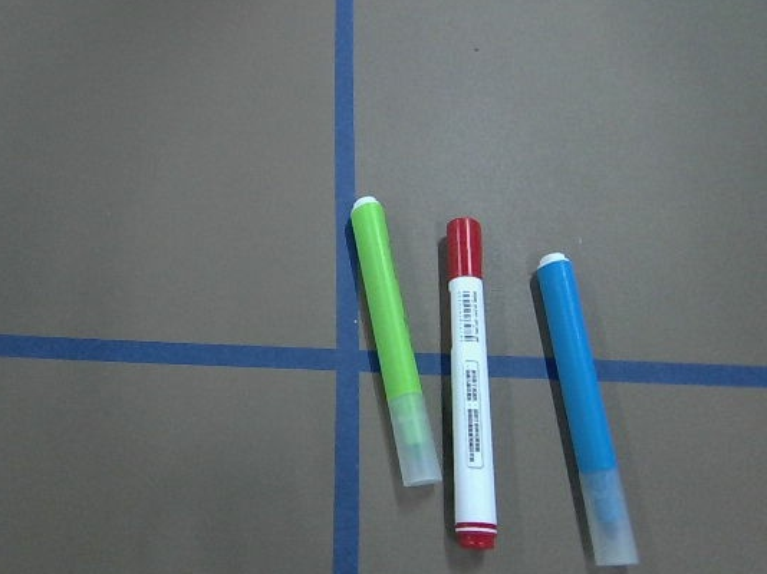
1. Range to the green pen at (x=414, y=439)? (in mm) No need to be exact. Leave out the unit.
267
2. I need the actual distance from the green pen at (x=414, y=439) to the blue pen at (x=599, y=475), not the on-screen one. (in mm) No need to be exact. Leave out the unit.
73
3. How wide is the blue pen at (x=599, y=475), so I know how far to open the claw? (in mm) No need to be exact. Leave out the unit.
14
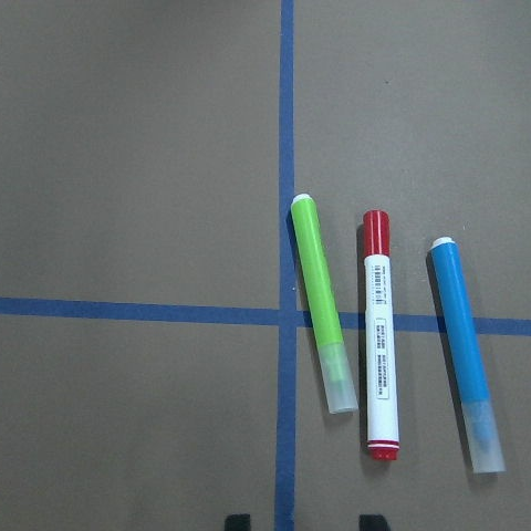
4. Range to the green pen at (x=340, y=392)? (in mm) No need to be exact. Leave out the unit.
268
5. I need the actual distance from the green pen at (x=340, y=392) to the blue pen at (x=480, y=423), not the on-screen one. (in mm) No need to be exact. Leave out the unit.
73
